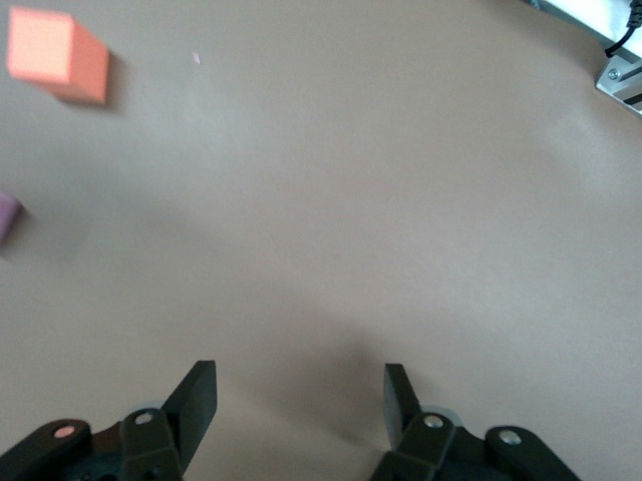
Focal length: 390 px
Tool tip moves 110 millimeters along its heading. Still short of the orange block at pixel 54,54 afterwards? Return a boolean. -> true
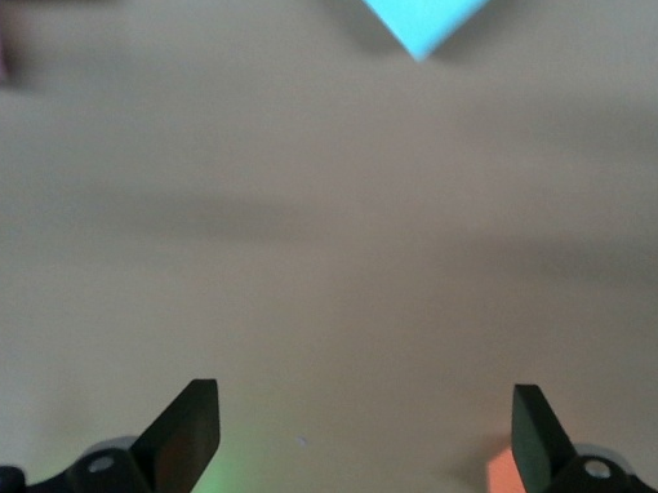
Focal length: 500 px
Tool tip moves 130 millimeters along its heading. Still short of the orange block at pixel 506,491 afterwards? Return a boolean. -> true
